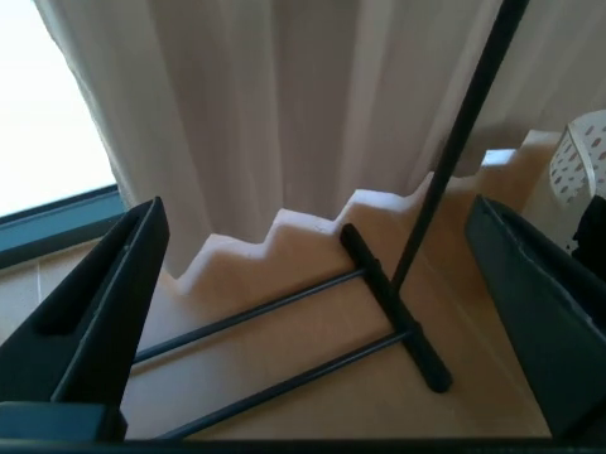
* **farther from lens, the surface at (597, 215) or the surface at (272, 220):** The surface at (272, 220)
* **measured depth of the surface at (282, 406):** 30.2 in
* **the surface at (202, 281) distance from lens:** 36.3 in
